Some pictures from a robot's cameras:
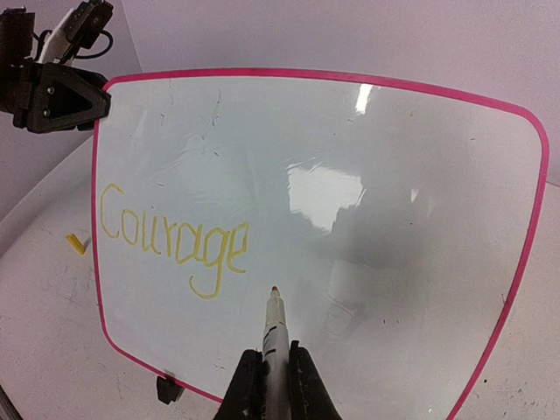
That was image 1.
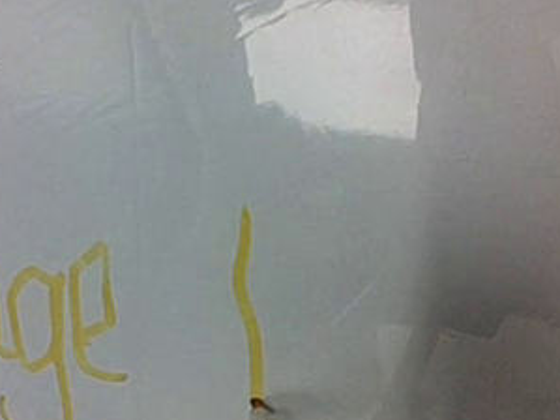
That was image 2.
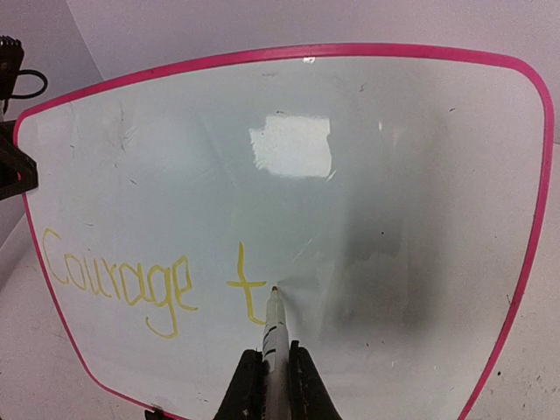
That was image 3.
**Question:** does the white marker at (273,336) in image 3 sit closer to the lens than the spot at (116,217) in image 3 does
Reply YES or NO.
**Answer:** YES

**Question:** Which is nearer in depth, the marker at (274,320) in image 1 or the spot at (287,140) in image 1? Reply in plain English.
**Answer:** Going with the marker at (274,320) in image 1.

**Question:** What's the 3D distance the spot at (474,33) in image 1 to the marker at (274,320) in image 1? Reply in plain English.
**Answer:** I get 54cm.

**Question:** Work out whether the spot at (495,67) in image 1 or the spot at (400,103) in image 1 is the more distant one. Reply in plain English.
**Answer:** The spot at (495,67) in image 1 is further away.

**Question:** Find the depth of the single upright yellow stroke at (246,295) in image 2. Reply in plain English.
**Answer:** Depth: 14cm.

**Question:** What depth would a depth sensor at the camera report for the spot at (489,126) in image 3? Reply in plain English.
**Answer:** I'd estimate 10cm.

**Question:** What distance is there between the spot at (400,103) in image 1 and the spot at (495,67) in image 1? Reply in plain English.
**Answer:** My estimate is 43cm.

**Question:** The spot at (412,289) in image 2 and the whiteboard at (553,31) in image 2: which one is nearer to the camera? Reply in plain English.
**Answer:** The whiteboard at (553,31) in image 2 is closer to the camera.

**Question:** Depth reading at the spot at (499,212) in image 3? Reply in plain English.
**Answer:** I'd say 11cm.

